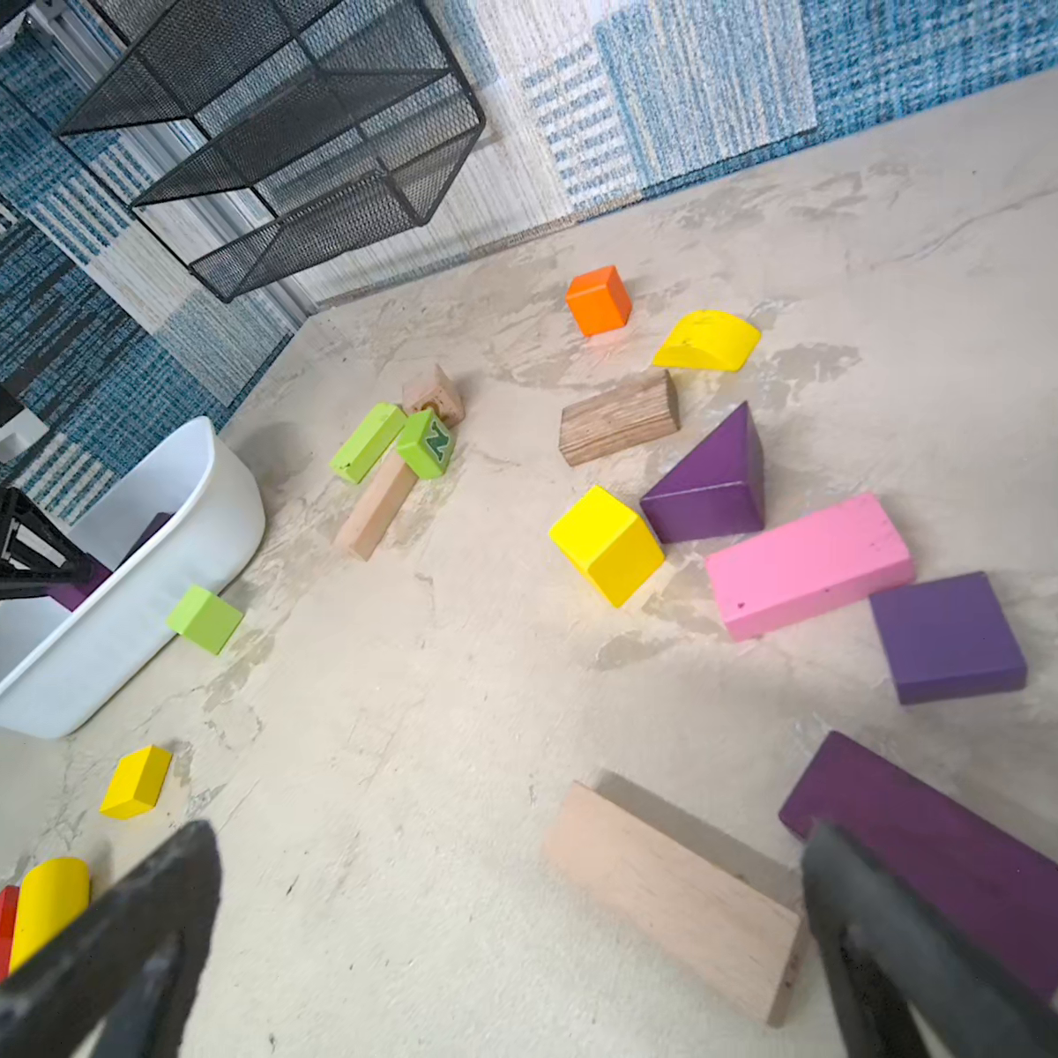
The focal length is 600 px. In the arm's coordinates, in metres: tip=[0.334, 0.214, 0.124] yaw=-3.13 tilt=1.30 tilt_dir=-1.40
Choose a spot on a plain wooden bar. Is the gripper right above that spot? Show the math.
Plain wooden bar: pixel (674, 902)
Where the gripper would land: (704, 984)
Error right in the image ≈ -0.004 m
Error up in the image ≈ 0.018 m
Image right, in the arm's axes = (cos(yaw), sin(yaw)) = (cos(-3.13), sin(-3.13)) = (-1.000, -0.012)
Image up, in the arm's axes = (-sin(yaw), cos(yaw)) = (0.012, -1.000)
Move = error right * image right + error up * image up = -0.004 * (-1.000, -0.012) + 0.018 * (0.012, -1.000) = (0.004, -0.018) m
Goal = tip + move = (0.334, 0.214) + (0.004, -0.018) = (0.338, 0.196) m
Distance to move = sqrt(0.004^2 + (-0.018)^2) = 0.018 m
Lined up (within 0.02 m)? 0.018 < 0.02, so yes
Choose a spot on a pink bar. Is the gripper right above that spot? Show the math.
Pink bar: pixel (808, 563)
Where the gripper would land: (704, 984)
Error right in the image ≈ 0.062 m
Error up in the image ≈ 0.104 m
Image right, in the arm's axes = (cos(yaw), sin(yaw)) = (cos(-3.13), sin(-3.13)) = (-1.000, -0.012)
Image up, in the arm's axes = (-sin(yaw), cos(yaw)) = (0.012, -1.000)
Move = error right * image right + error up * image up = 0.062 * (-1.000, -0.012) + 0.104 * (0.012, -1.000) = (-0.061, -0.105) m
Goal = tip + move = (0.334, 0.214) + (-0.061, -0.105) = (0.273, 0.109) m
Distance to move = sqrt((-0.061)^2 + (-0.105)^2) = 0.121 m
Lined up (within 0.02 m)? 0.121 >= 0.02, so no
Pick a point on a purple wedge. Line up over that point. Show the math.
Purple wedge: pixel (707, 486)
Where the gripper would land: (704, 984)
Error right in the image ≈ 0.040 m
Error up in the image ≈ 0.139 m
Image right, in the arm's axes = (cos(yaw), sin(yaw)) = (cos(-3.13), sin(-3.13)) = (-1.000, -0.012)
Image up, in the arm's axes = (-sin(yaw), cos(yaw)) = (0.012, -1.000)
Move = error right * image right + error up * image up = 0.040 * (-1.000, -0.012) + 0.139 * (0.012, -1.000) = (-0.038, -0.139) m
Goal = tip + move = (0.334, 0.214) + (-0.038, -0.139) = (0.296, 0.075) m
Distance to move = sqrt((-0.038)^2 + (-0.139)^2) = 0.144 m
Already lined up (within 0.02 m)? 0.144 >= 0.02, so no
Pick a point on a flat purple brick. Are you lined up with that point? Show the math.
Flat purple brick: pixel (959, 843)
Where the gripper would land: (704, 984)
Error right in the image ≈ 0.068 m
Error up in the image ≈ 0.020 m
Image right, in the arm's axes = (cos(yaw), sin(yaw)) = (cos(-3.13), sin(-3.13)) = (-1.000, -0.012)
Image up, in the arm's axes = (-sin(yaw), cos(yaw)) = (0.012, -1.000)
Move = error right * image right + error up * image up = 0.068 * (-1.000, -0.012) + 0.020 * (0.012, -1.000) = (-0.068, -0.021) m
Goal = tip + move = (0.334, 0.214) + (-0.068, -0.021) = (0.266, 0.193) m
Distance to move = sqrt((-0.068)^2 + (-0.021)^2) = 0.071 m
Lined up (within 0.02 m)? 0.071 >= 0.02, so no
